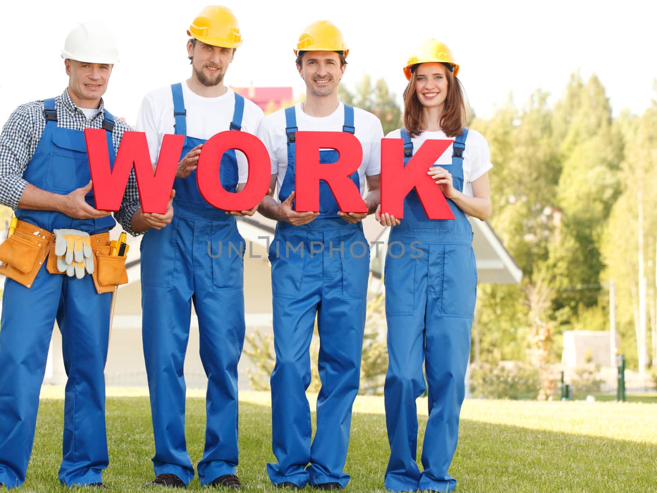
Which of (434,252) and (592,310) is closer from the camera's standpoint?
(434,252)

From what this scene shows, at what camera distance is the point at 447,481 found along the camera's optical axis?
4.84 m

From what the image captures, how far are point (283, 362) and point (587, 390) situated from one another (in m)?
22.8

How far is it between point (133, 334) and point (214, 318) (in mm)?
13235

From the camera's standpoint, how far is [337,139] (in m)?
4.98

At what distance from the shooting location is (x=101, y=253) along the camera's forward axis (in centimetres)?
480

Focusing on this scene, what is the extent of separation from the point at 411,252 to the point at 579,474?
2.00 metres

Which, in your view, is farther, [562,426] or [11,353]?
[562,426]

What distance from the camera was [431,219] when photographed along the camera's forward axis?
4937 millimetres

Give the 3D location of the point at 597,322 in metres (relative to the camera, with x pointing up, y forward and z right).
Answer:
(-4.05, 45.07, 14.40)

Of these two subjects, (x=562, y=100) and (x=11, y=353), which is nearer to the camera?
(x=11, y=353)

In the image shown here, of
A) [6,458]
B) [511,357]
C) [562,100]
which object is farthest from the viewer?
[562,100]

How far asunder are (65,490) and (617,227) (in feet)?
132

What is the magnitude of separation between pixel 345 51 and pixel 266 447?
3.22 meters

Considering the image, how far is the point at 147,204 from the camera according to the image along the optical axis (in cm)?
470

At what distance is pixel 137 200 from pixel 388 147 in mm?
1574

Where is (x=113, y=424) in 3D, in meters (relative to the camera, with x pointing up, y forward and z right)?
(-1.64, 7.69, -1.98)

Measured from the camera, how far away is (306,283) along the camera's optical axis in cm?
491

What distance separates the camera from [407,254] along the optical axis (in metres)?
4.92

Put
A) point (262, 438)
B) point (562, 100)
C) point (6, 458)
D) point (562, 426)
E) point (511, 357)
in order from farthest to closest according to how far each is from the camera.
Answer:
point (562, 100)
point (511, 357)
point (562, 426)
point (262, 438)
point (6, 458)

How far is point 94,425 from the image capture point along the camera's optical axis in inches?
188

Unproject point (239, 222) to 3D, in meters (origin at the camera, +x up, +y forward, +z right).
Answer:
(0.42, 14.83, -1.58)

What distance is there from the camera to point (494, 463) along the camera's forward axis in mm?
6020
